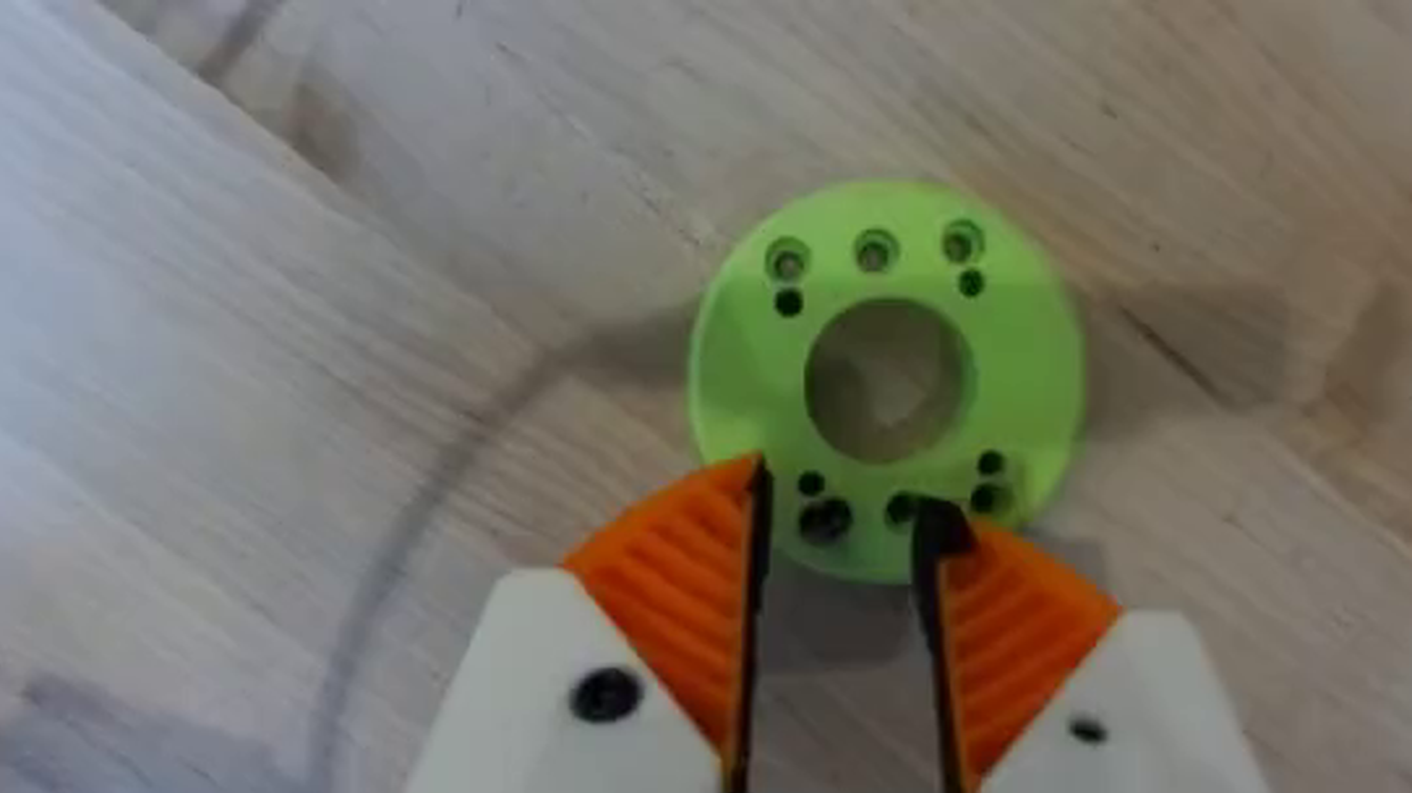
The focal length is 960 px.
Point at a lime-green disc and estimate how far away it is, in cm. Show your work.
Position in the image: (873, 246)
Opposite edges: (711, 460), (1062, 285)
Size in the image = √((1062 − 711)² + (460 − 285)²) = 392 px
Physical size ≈ 8.6 cm
Depth = focal length × physical size / size in the image = 960 × 8.6 / 392 = 21.1 cm
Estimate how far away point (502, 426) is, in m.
0.22
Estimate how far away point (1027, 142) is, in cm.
22.4
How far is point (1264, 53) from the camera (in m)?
0.23
